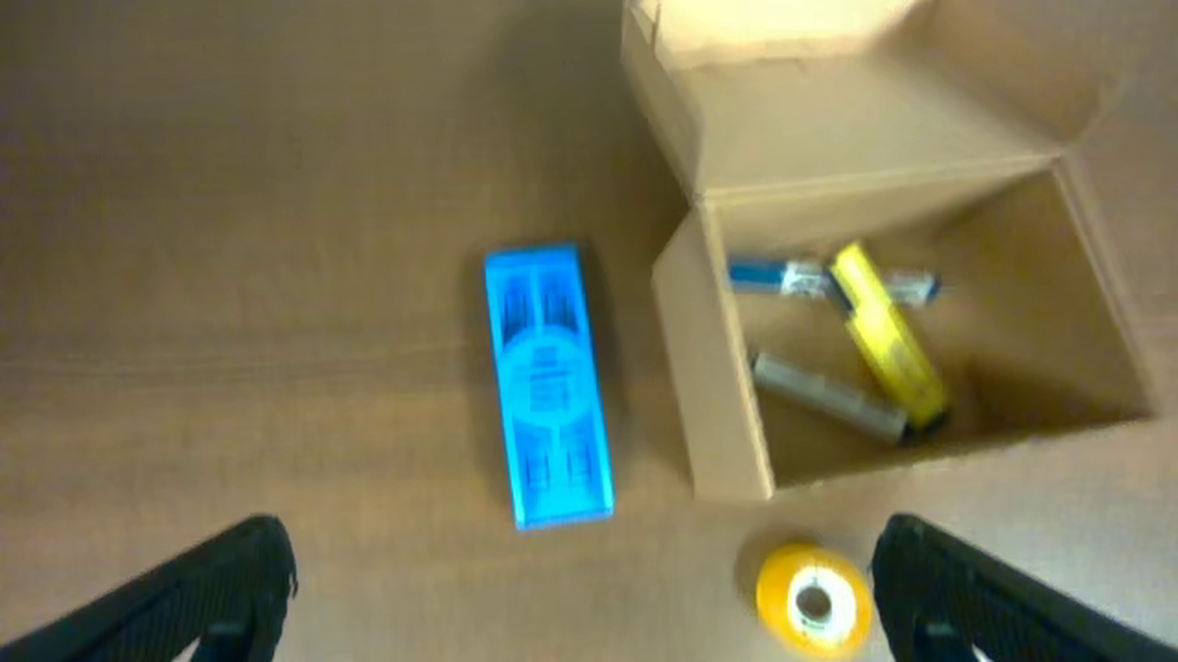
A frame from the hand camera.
### Taking the blue case at (549,385) as the fixed target, in which direction, right or left, must the tape roll at (812,594) travel within the frame?
Options: left | right
left

### Is the blue case at (549,385) broader than 2 cm?
Options: No | Yes
Yes

### With the blue case at (549,385) as the fixed target, is the tape roll at (812,594) moved down or up in the image?
Options: up | down
up

